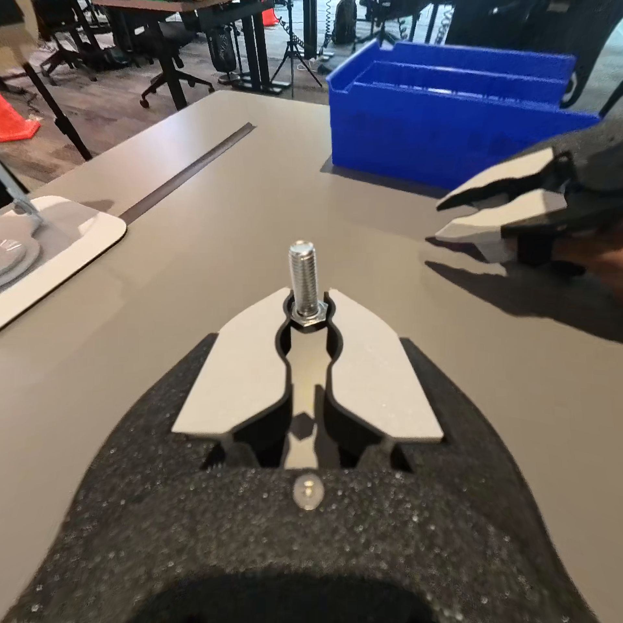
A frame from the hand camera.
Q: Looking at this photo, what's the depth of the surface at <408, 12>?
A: 4 ft
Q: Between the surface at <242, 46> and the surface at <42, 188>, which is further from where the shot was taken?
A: the surface at <242, 46>
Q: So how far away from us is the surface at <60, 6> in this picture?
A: 8 ft
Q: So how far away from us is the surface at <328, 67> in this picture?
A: 10 ft
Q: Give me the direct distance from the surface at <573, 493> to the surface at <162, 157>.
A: 2 ft
